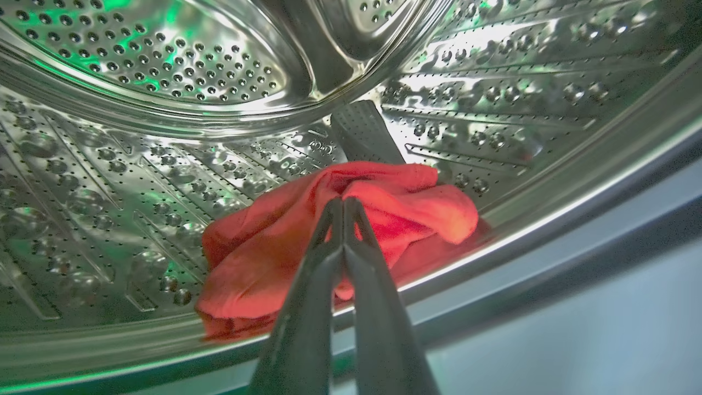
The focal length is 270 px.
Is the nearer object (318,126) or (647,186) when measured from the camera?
(647,186)

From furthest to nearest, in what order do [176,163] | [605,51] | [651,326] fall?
[176,163] > [605,51] > [651,326]

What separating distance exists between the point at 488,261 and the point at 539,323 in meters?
0.036

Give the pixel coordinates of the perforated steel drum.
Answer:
(164, 72)

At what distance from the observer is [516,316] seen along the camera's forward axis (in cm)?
13.5

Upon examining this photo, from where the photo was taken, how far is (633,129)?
12.7 centimetres

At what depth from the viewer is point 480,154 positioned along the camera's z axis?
25.0cm

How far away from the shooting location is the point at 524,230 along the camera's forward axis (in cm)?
14.3

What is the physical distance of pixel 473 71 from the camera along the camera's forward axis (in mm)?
280

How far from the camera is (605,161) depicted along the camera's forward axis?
0.131 metres

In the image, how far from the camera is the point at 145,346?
0.126m

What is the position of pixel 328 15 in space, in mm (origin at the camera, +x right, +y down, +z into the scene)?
(-24, -202, 309)

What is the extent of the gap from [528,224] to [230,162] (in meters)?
0.297

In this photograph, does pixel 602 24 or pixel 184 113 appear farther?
pixel 184 113

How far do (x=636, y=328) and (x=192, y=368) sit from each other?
196mm

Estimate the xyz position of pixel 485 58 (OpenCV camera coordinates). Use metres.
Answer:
(0.138, -0.134, 0.272)

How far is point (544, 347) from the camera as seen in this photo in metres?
0.122

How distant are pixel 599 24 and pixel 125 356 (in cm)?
36.1
